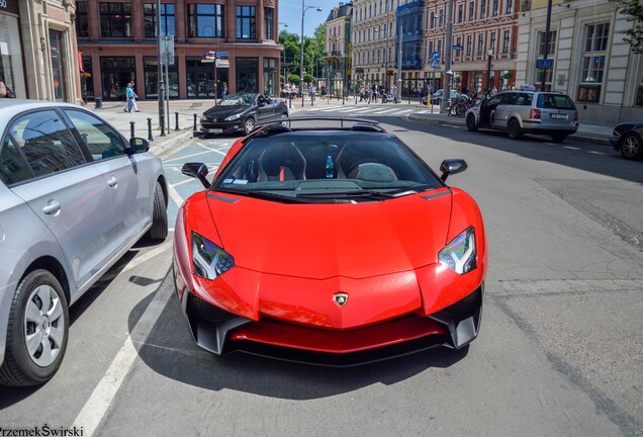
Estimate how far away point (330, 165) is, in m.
4.586
